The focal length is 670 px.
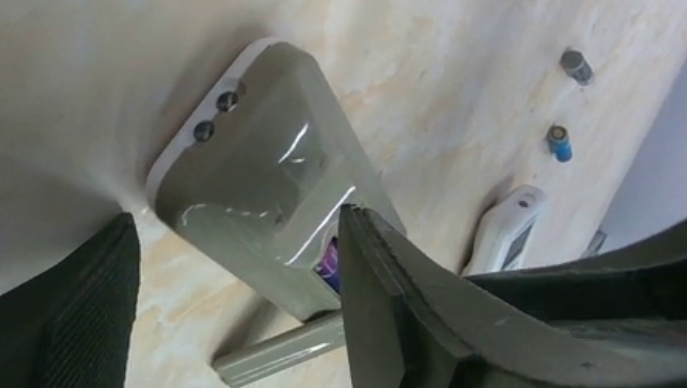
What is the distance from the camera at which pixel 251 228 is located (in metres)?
0.15

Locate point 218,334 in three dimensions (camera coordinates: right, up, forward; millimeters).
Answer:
(-39, -44, 208)

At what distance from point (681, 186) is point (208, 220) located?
0.75m

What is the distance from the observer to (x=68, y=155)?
0.400ft

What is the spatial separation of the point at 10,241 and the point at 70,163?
0.02m

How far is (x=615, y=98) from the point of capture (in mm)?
507

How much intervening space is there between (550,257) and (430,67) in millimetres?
435

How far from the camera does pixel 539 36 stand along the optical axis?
0.31 metres

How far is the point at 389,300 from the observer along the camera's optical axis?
107 mm

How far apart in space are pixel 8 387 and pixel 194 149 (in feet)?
0.29

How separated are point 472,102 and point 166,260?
0.16 m

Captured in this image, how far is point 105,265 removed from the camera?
0.11m

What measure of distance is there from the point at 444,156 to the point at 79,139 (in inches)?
7.51

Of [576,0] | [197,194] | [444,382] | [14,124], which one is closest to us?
[444,382]

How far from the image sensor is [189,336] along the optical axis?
0.19m

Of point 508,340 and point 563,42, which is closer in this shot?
point 508,340

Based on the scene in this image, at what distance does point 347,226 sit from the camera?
0.15m

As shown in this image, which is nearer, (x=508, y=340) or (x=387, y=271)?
(x=508, y=340)

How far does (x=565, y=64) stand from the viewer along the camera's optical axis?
35.5 centimetres

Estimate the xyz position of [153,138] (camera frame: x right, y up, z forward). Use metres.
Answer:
(-0.041, 0.012, 0.139)

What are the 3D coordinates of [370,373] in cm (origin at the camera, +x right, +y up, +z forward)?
(0.4, -3.1, 12.1)

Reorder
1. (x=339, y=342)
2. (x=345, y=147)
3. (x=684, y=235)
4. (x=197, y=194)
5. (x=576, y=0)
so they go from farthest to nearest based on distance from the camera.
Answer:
(x=576, y=0) > (x=684, y=235) > (x=339, y=342) > (x=345, y=147) > (x=197, y=194)

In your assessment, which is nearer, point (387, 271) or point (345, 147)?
point (387, 271)
